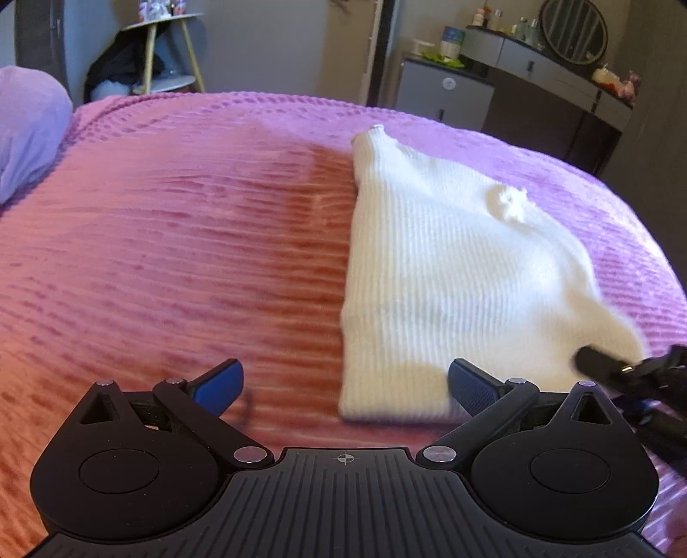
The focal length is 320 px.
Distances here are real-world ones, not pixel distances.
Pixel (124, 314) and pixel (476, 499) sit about 8.0 inches from each other.
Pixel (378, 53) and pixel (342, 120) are 45.5 inches apart.
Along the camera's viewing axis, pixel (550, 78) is 37.2 inches out.
